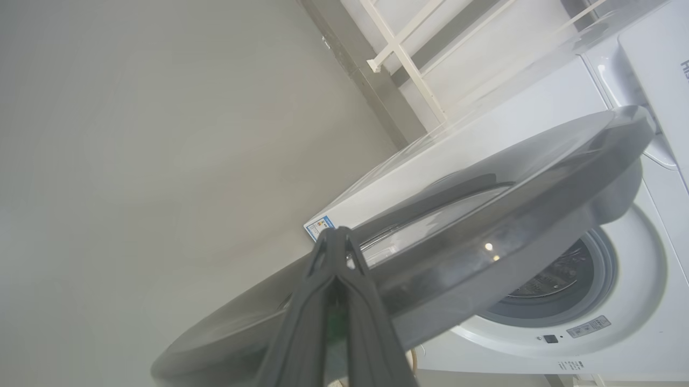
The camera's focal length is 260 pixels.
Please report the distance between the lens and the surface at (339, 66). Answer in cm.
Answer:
110.4
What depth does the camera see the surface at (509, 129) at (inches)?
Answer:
15.2
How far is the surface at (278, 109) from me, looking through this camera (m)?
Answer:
0.857
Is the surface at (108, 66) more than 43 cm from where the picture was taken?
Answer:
yes
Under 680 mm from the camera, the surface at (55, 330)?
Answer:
yes
